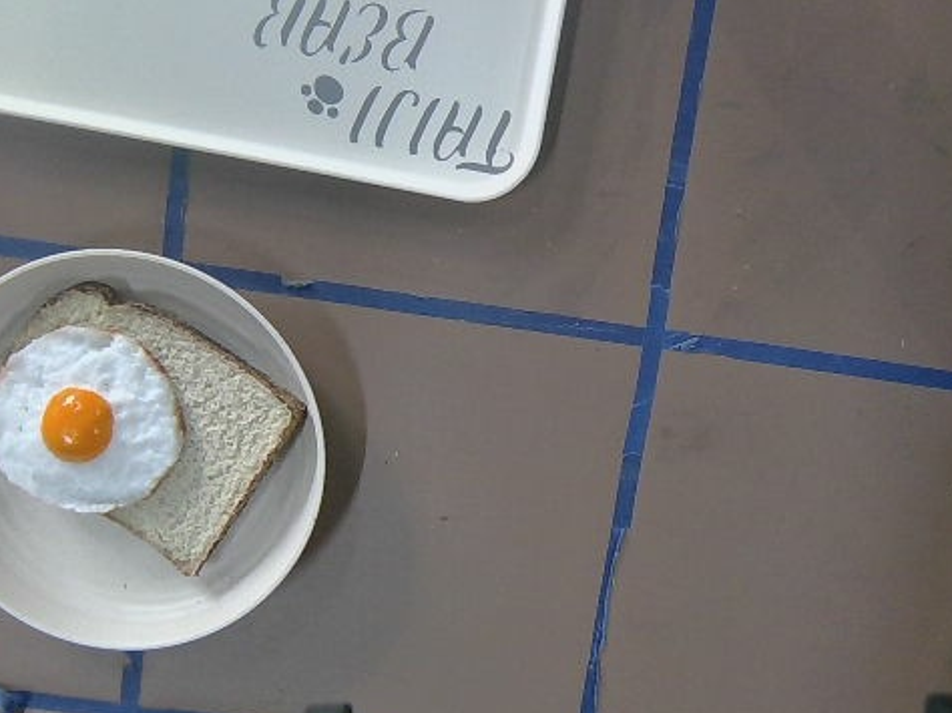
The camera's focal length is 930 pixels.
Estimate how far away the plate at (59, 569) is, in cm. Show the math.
Actual size ~ 19.9 cm
Edge pixels: (121, 252), (121, 647)
Size in the image = 647 - 252 = 395 px
Distance from the camera = focal length * actual size / size in the image = 930 * 19.9 / 395 = 46.9 cm
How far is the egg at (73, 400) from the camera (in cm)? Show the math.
Actual size ~ 8.9 cm
Edge pixels: (50, 334), (112, 508)
Size in the image = sqrt((112 - 50)**2 + (508 - 334)**2) = 185 px
Distance from the camera = focal length * actual size / size in the image = 930 * 8.9 / 185 = 44.7 cm
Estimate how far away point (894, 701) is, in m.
0.511
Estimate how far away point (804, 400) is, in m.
0.486
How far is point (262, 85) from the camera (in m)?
0.454
